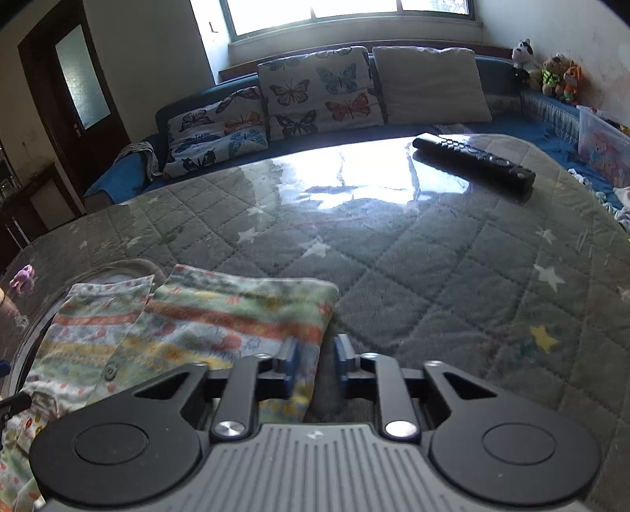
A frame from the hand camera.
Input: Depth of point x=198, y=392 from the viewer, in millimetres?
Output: 73 millimetres
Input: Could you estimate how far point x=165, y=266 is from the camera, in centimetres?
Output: 27.0 centimetres
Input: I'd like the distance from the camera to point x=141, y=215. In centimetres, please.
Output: 37.9 centimetres
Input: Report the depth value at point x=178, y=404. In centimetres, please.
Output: 6.2 centimetres
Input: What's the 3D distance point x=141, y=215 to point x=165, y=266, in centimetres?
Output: 17.3 centimetres
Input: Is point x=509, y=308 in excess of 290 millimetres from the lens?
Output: no
